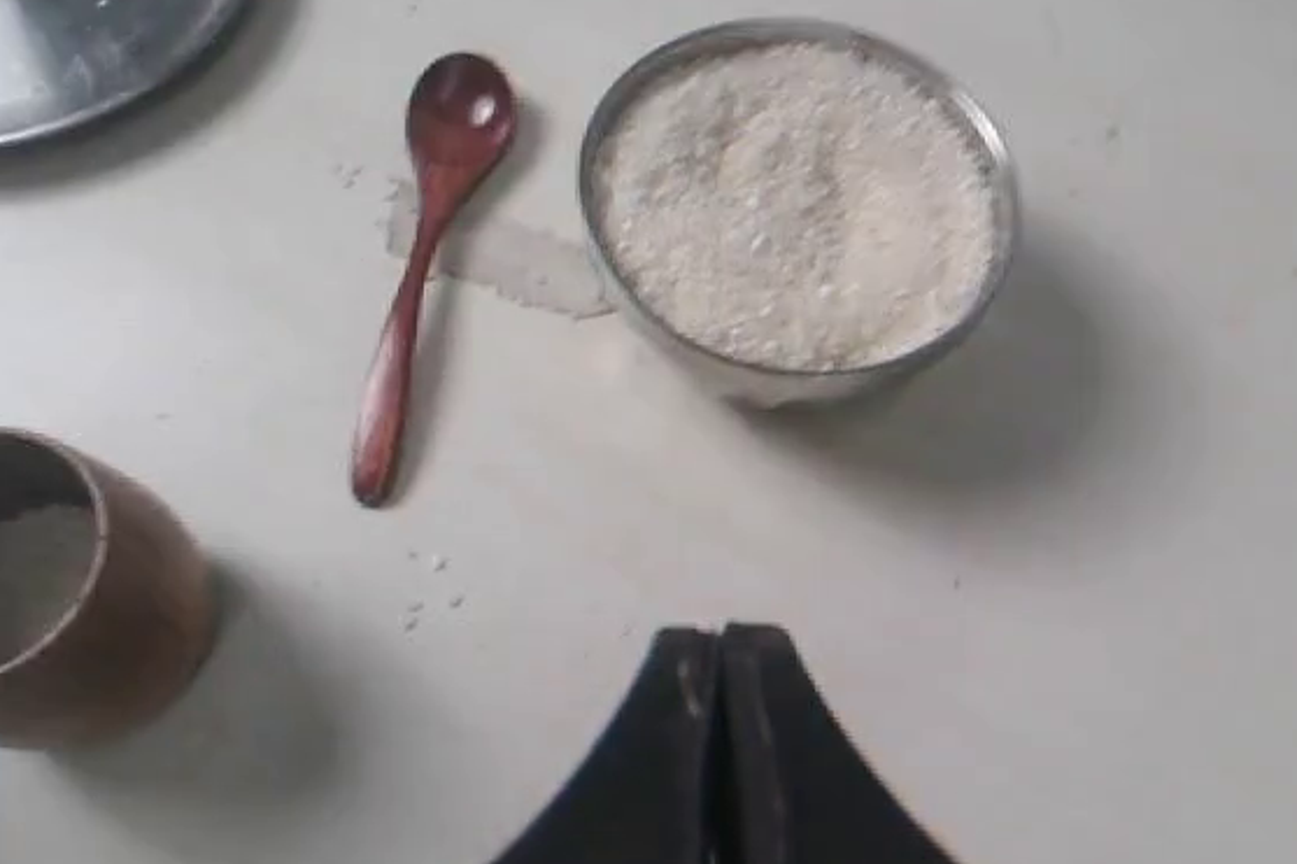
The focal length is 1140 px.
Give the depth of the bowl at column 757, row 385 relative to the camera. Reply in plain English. The distance from the camera to the bowl at column 757, row 385 is 13.1 inches.
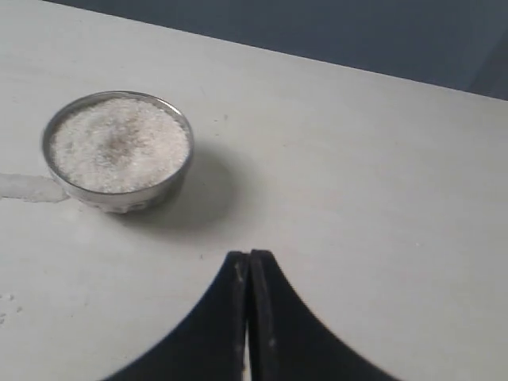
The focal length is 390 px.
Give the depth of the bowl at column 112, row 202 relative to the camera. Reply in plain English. The distance from the camera to the bowl at column 112, row 202 is 13.4 inches.
